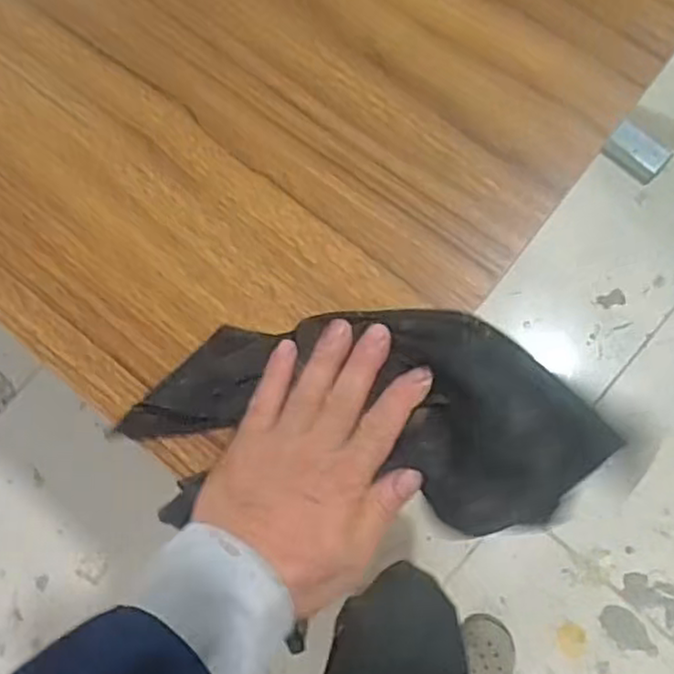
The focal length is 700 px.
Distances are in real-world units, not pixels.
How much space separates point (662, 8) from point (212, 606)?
17.61 inches

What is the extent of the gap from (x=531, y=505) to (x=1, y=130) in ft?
1.40

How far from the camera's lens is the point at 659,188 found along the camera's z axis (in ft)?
4.14

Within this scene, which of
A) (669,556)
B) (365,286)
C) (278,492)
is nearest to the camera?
(278,492)

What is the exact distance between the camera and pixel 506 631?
1163mm

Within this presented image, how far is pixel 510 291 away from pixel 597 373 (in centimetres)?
20.9

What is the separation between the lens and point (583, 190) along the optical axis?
1.25m

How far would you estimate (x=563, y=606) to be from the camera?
118.4 centimetres

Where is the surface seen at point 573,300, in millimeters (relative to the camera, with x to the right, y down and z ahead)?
(423, -66, 1254)

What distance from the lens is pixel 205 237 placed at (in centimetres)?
45.0

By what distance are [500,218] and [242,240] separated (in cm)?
16.4

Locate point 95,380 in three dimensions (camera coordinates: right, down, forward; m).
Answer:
(-0.152, 0.027, 0.441)

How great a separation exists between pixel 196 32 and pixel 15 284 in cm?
20.7

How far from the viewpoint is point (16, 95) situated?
0.48m

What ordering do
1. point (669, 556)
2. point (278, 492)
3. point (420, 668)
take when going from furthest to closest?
1. point (669, 556)
2. point (420, 668)
3. point (278, 492)

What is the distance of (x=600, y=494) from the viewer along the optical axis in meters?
1.20

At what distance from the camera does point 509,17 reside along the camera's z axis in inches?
18.29

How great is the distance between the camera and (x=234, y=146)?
459 millimetres

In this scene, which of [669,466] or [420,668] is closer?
[420,668]

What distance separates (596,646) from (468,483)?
929mm

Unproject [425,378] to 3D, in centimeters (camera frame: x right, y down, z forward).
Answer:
(5.2, 2.4, 41.2)

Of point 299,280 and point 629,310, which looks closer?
point 299,280
